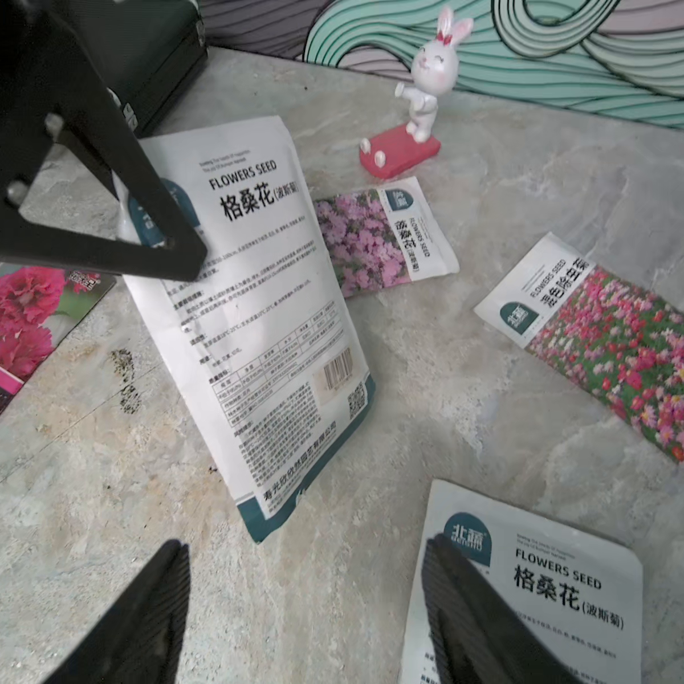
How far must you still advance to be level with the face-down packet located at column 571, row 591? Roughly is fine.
7 cm.

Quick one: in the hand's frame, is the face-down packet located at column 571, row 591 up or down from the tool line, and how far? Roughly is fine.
12 cm down.

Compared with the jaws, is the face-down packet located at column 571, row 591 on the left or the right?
Right.

